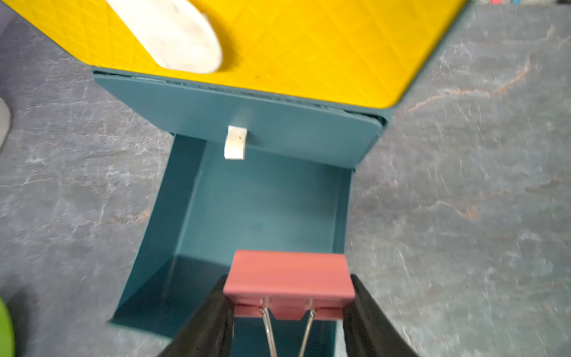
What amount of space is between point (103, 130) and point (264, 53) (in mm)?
337

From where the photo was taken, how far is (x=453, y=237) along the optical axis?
0.221 meters

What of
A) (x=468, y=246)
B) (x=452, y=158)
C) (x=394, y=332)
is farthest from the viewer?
(x=452, y=158)

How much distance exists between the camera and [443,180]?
0.775ft

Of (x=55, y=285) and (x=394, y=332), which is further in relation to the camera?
(x=55, y=285)

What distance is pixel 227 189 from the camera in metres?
0.257

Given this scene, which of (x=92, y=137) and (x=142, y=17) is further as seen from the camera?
(x=92, y=137)

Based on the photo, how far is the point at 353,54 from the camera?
7.3 cm

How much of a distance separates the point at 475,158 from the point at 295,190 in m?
0.215

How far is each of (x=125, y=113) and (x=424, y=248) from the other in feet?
1.404

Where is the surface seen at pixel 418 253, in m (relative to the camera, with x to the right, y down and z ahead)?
(0.141, 0.074, 0.220)

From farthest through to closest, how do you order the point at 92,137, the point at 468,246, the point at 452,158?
the point at 92,137
the point at 452,158
the point at 468,246

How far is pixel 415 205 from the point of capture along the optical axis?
0.762 feet

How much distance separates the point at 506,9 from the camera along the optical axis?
0.287 metres

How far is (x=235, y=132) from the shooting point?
0.145 meters

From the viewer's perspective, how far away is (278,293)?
0.076m

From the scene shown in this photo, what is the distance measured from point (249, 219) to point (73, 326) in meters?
0.223

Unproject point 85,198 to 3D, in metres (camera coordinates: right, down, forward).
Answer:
(-0.266, 0.025, 0.272)

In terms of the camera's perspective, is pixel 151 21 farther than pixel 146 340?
No

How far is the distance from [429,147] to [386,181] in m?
0.068

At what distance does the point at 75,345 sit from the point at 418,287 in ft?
1.217

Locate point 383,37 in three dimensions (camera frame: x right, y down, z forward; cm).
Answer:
(3.2, -4.3, 6.5)

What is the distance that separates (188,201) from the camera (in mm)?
253
